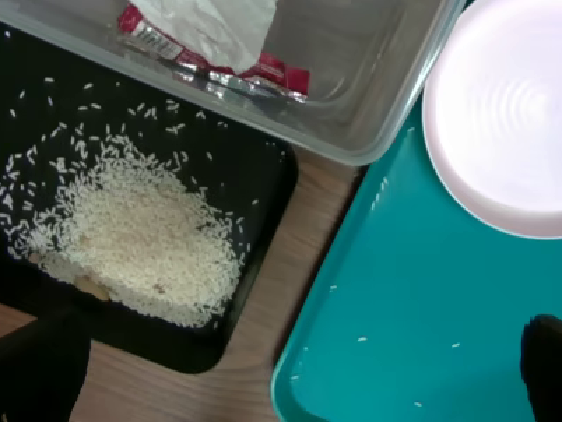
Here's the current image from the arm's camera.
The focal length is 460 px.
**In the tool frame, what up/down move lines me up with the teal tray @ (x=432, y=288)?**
The TCP, moving up or down in the gripper's own frame to center on the teal tray @ (x=432, y=288), needs to go 16.5 cm down.

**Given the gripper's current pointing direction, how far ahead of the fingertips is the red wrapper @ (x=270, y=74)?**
21.5 cm in the pointing direction.

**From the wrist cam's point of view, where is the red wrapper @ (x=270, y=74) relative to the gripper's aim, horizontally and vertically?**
The move is 2.3 cm to the left and 0.1 cm up.

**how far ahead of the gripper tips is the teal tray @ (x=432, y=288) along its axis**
Around 20.7 cm to go.

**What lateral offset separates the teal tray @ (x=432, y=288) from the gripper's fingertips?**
From here, 9.8 cm to the right.

